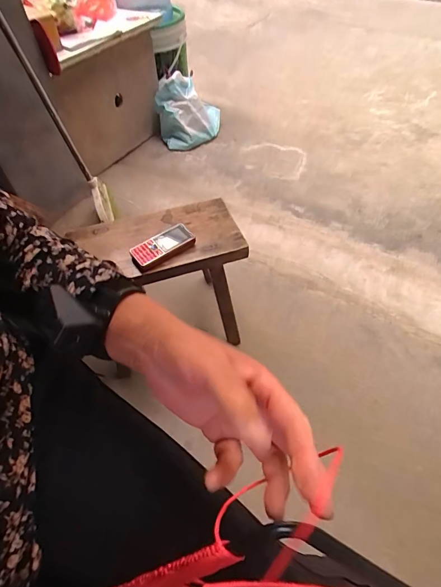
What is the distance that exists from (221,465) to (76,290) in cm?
18.5

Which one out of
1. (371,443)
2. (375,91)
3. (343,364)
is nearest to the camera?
(371,443)

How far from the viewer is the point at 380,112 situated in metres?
1.90

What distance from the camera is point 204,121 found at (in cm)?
163.9

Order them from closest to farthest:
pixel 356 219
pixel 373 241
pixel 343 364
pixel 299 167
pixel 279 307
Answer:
pixel 343 364 → pixel 279 307 → pixel 373 241 → pixel 356 219 → pixel 299 167

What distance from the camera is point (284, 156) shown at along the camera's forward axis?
1.58m

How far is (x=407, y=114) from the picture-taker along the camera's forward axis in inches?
72.87

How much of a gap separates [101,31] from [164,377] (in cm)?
141.2

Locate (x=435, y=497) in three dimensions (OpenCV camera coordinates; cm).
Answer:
(43.1, 41.0, 71.3)

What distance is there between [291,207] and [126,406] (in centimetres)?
114.7

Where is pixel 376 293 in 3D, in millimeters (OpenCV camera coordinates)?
(454, 1, 1032)

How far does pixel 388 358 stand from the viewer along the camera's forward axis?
901 millimetres

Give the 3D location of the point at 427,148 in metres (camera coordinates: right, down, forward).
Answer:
(0.904, -0.632, 1.556)

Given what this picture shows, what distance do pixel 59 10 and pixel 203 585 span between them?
1.52 meters

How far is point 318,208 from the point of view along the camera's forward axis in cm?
131.4

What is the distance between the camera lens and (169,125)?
1.60 metres

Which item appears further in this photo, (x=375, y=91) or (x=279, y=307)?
(x=375, y=91)

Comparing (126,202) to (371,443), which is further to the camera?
(126,202)

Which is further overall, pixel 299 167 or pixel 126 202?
pixel 299 167

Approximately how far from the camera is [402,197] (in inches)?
52.76

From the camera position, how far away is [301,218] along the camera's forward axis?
1.30 m

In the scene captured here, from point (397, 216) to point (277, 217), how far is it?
42.4 centimetres

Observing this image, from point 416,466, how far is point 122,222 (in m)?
0.81
